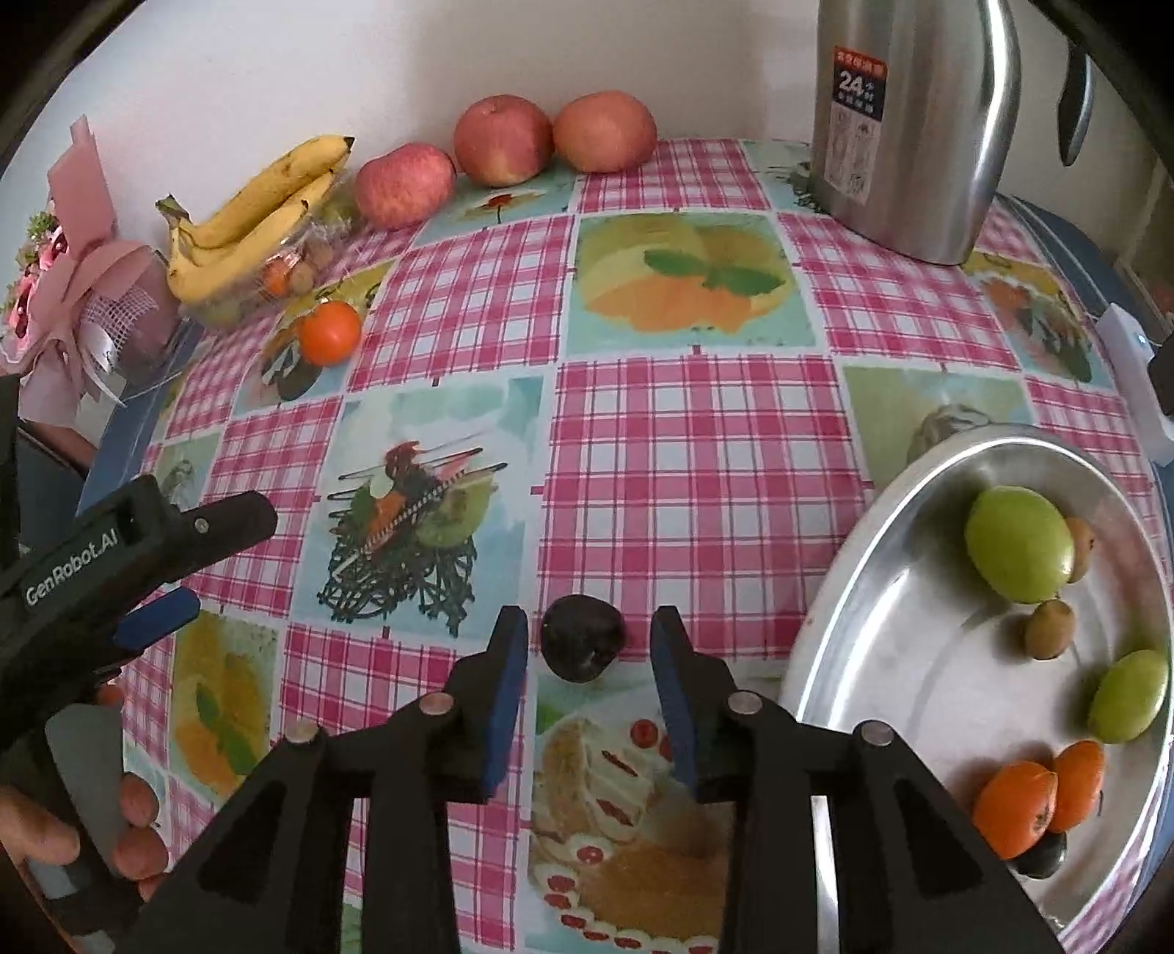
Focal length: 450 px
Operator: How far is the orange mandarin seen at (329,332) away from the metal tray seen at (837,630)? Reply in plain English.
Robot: distance from the orange mandarin seen at (329,332) to the metal tray seen at (837,630) is roughly 0.261 m
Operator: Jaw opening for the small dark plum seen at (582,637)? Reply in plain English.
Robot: The real-world width of the small dark plum seen at (582,637) is close to 0.027 m.
